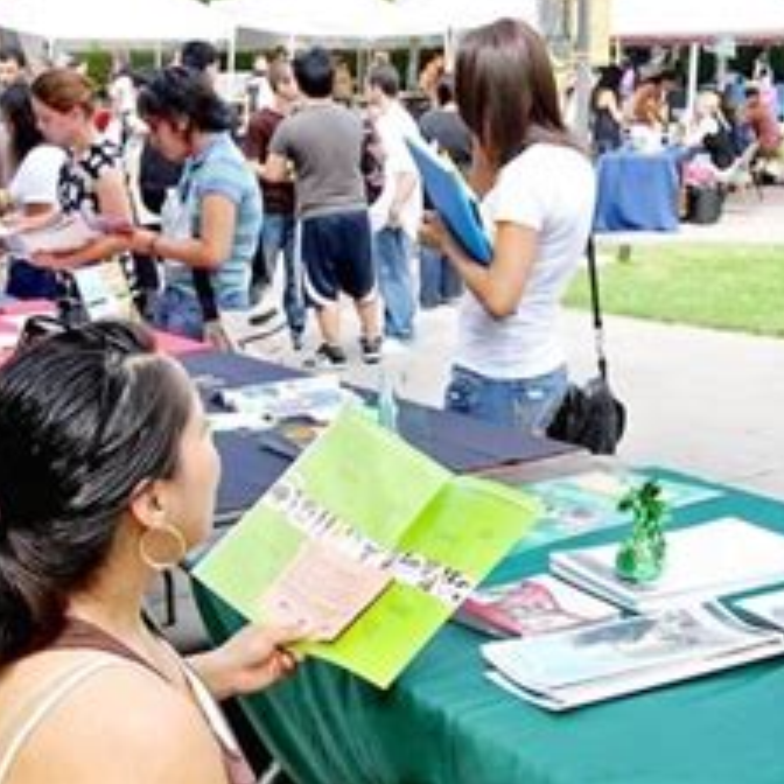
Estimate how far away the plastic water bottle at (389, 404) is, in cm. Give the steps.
Edge pixels: (386, 369), (390, 430)
Actual span: about 12.0 cm
Span in the image = sqrt((390 - 386)^2 + (430 - 369)^2) = 61 px
Focal length: about 1600 px
Depth = focal length * actual span / span in the image = 1600 * 12.0 / 61 = 314.8 cm
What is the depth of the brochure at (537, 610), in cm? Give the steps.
Edge pixels: (454, 620), (620, 611)
Actual span: about 21.7 cm
Span in the image = sqrt((620 - 454)^2 + (620 - 611)^2) = 166 px
Depth = focal length * actual span / span in the image = 1600 * 21.7 / 166 = 209.2 cm
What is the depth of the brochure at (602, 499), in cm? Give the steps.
Edge pixels: (520, 541), (719, 494)
Actual span: about 33.5 cm
Span in the image = sqrt((719 - 520)^2 + (541 - 494)^2) = 204 px
Depth = focal length * actual span / span in the image = 1600 * 33.5 / 204 = 262.7 cm
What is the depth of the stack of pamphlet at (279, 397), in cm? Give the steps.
Edge pixels: (220, 397), (355, 398)
Actual span: about 29.9 cm
Span in the image = sqrt((355 - 220)^2 + (398 - 397)^2) = 135 px
Depth = focal length * actual span / span in the image = 1600 * 29.9 / 135 = 354.4 cm
